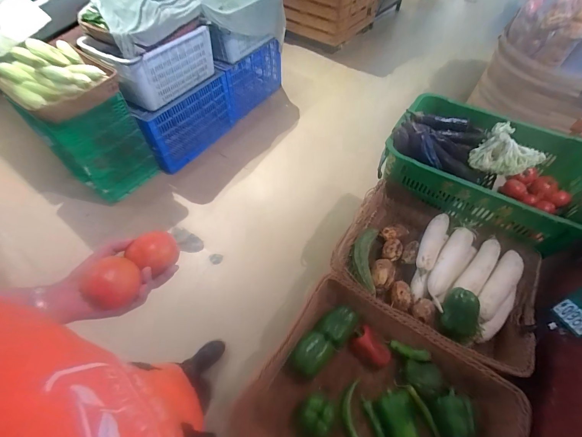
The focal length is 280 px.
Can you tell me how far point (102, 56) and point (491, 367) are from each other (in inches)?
72.96

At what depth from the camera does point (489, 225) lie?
2.716 feet

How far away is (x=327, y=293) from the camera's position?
0.747 metres

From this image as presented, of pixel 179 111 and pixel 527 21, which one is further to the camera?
pixel 179 111

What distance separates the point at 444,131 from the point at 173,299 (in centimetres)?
151.2

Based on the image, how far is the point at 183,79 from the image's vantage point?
5.137 feet

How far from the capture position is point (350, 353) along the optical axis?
0.684 meters

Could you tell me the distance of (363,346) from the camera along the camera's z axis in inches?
26.03

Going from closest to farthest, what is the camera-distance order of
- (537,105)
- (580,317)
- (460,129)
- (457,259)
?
(580,317), (457,259), (460,129), (537,105)

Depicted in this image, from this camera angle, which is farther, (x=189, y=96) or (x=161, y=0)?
(x=189, y=96)

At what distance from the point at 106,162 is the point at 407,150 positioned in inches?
61.66

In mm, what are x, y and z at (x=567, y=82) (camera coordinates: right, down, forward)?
(1200, -590, 1218)

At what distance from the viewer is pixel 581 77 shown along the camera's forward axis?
45.97 inches

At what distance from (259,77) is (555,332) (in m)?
2.278

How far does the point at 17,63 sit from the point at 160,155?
71.0 centimetres

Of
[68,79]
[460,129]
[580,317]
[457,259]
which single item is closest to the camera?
[580,317]

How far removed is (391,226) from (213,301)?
1.129 m

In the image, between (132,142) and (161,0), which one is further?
(132,142)

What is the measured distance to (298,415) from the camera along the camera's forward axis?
0.555 metres

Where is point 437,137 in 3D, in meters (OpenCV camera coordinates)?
(0.480, -0.265, 0.920)

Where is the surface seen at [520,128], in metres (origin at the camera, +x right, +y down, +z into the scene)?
(0.716, -0.282, 0.875)

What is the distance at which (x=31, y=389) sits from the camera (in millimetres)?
179

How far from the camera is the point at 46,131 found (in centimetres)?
144.5
